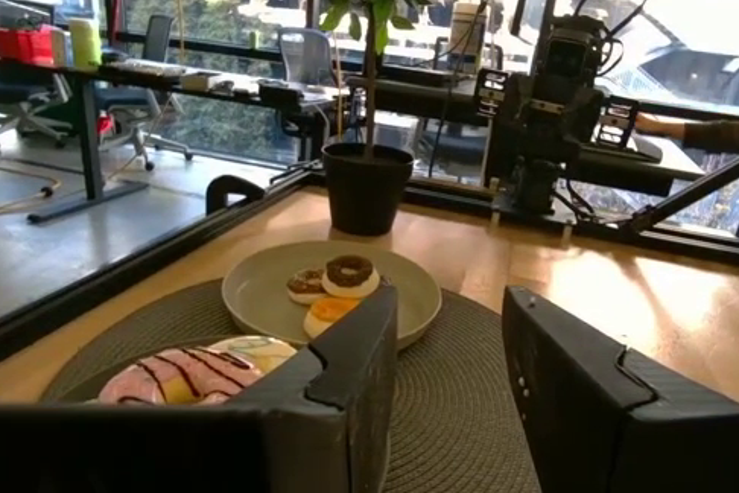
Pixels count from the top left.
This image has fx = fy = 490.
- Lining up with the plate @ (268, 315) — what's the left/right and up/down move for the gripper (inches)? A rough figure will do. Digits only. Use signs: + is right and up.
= [-5, -6]
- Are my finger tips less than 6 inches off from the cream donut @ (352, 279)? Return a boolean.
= false
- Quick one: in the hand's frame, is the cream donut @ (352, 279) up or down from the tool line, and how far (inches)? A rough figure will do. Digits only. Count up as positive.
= -5
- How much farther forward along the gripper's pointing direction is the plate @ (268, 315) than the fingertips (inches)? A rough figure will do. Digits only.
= 11
